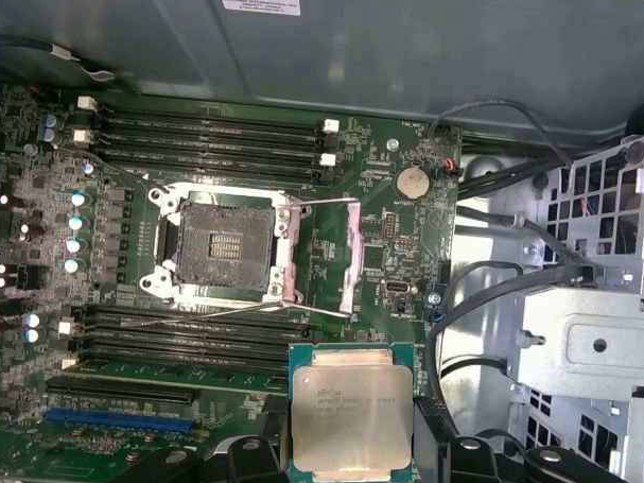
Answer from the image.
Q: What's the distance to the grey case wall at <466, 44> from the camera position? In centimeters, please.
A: Its depth is about 17.4 centimeters.
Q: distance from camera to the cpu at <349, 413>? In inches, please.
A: Estimated at 5.7 inches.
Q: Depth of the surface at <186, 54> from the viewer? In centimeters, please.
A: Close to 21.6 centimeters.
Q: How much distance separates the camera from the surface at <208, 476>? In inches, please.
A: About 3.8 inches from the camera.
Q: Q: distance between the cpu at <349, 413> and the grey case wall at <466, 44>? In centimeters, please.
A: Straight line: 15.4 centimeters.
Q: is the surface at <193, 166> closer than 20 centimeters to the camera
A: no
